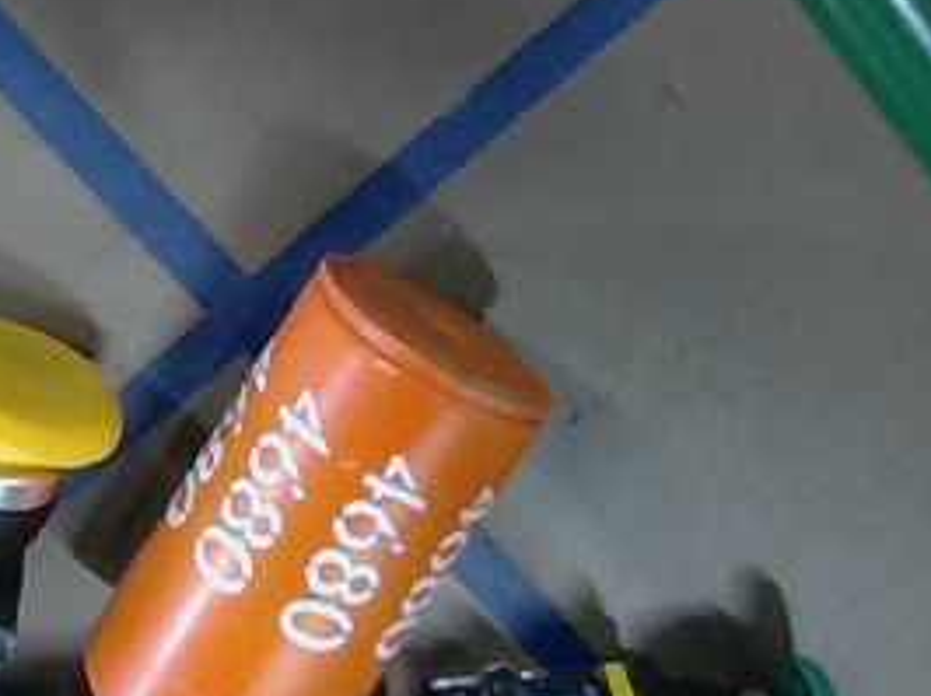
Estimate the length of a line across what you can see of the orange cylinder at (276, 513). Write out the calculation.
Physical span ≈ 4.1 cm
Endpoints: (197, 462), (420, 606)
Apparent span = √((420 − 197)² + (606 − 462)²) = 265 px
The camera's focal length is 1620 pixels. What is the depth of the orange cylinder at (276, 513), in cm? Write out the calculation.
Distance from the camera = focal length × physical span ÷ apparent span = 1620 × 4.1 ÷ 265 = 25.1 cm
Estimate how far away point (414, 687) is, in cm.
31.4
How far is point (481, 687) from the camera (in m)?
0.306
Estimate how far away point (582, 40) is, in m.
0.286
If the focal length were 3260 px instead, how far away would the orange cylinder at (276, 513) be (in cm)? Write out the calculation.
Distance from the camera = focal length × physical span ÷ apparent span = 3260 × 4.1 ÷ 265 = 50.4 cm
